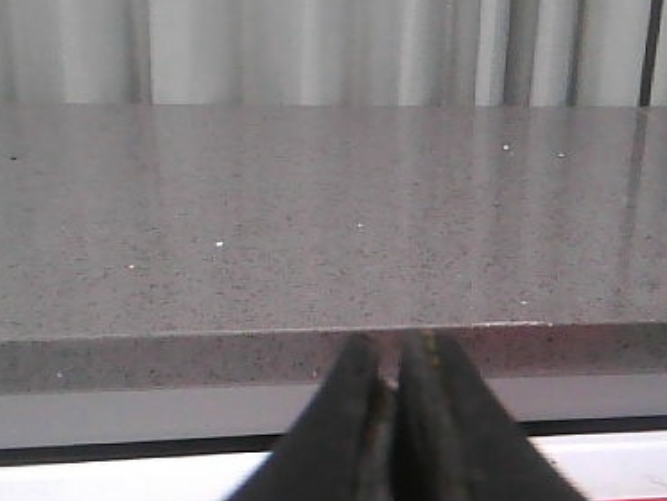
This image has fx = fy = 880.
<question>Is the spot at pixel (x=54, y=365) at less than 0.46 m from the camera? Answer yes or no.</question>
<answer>no</answer>
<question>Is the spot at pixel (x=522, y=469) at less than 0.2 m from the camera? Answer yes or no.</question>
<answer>yes</answer>
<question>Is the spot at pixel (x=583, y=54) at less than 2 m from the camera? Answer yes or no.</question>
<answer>yes</answer>
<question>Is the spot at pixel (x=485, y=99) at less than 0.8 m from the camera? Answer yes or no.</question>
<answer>no</answer>
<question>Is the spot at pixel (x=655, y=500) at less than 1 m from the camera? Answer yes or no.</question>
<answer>yes</answer>
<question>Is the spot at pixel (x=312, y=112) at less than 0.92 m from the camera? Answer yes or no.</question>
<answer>no</answer>
